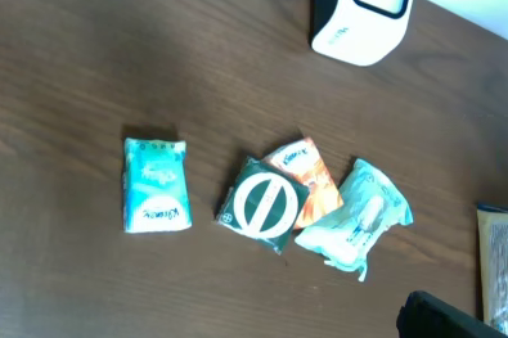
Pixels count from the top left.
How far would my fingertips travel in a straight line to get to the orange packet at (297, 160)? 12.3 inches
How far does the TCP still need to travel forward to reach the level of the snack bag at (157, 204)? 8.4 inches
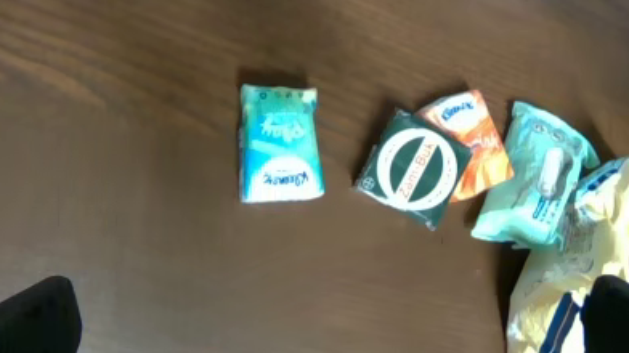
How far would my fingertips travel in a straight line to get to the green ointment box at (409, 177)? 10.5 inches
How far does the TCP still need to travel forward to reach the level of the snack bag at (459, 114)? 11.0 inches
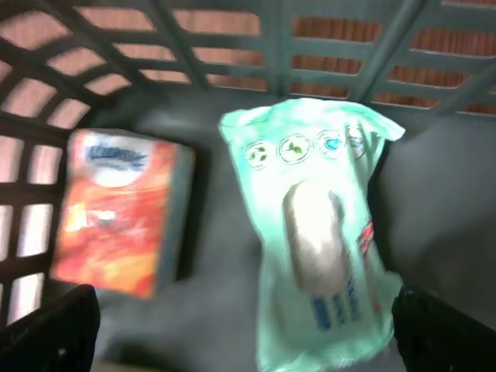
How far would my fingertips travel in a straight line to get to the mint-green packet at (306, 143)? 2.9 inches
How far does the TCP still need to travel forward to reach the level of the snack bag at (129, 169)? 2.7 inches
